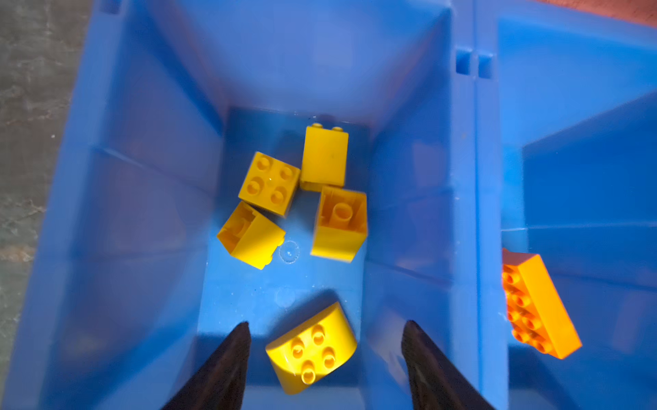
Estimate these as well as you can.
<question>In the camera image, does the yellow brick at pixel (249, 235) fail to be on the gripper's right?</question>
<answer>Yes.</answer>
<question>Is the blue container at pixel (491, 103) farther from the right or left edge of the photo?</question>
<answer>Left.</answer>
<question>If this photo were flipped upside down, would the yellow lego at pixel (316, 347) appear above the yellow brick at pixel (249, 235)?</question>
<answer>Yes.</answer>
